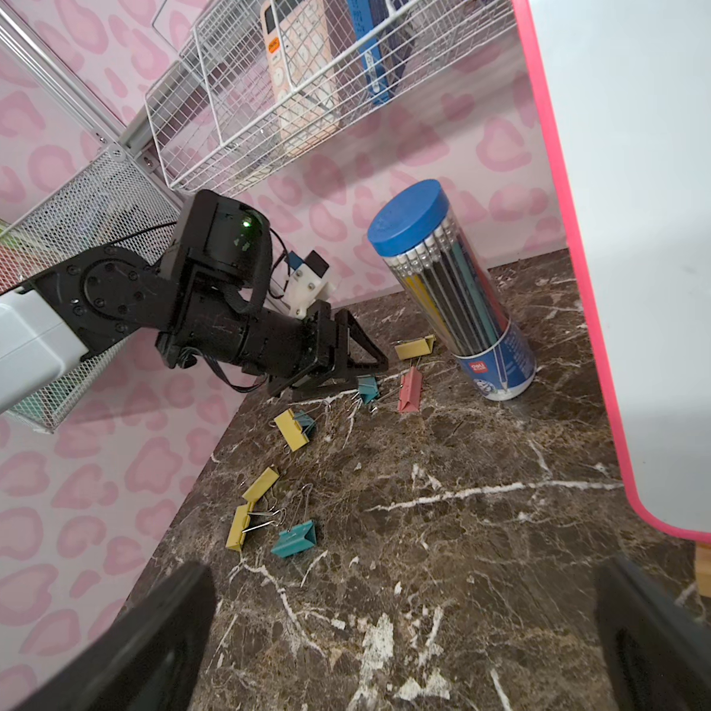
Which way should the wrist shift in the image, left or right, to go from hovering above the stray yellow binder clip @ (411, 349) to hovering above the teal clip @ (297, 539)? left
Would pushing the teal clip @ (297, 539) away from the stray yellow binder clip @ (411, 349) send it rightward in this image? no
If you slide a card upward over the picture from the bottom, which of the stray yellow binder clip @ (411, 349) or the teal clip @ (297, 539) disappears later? the stray yellow binder clip
